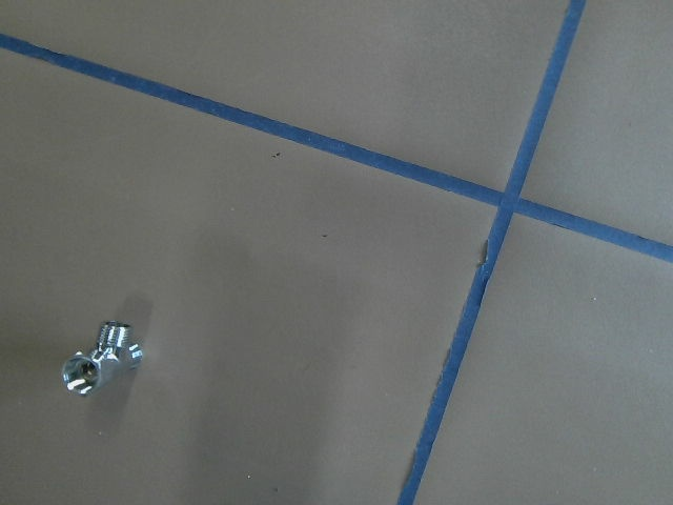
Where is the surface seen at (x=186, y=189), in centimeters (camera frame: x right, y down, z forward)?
(-10.6, -4.3, 34.0)

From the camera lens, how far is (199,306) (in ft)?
1.115

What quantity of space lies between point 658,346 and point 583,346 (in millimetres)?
49

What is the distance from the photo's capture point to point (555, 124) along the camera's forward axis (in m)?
0.323

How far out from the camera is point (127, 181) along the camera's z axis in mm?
343

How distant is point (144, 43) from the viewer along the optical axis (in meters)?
0.342

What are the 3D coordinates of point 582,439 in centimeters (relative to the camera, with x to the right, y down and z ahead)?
(16.2, 12.5, 32.2)

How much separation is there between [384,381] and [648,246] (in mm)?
195

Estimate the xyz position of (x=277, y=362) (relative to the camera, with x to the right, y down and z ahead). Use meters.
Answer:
(-0.042, 0.077, 0.336)

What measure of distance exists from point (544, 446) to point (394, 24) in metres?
0.301

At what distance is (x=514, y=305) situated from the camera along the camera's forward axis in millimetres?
325

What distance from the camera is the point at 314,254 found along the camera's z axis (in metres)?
0.334

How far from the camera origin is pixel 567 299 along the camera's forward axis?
1.057 feet

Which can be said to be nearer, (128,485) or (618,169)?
(618,169)

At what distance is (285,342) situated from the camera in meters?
0.336

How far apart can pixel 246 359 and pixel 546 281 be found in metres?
0.210

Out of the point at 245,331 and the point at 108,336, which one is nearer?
the point at 108,336

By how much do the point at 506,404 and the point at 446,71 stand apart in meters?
0.227

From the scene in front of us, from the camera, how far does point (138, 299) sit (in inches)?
13.50

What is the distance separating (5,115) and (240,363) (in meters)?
0.247
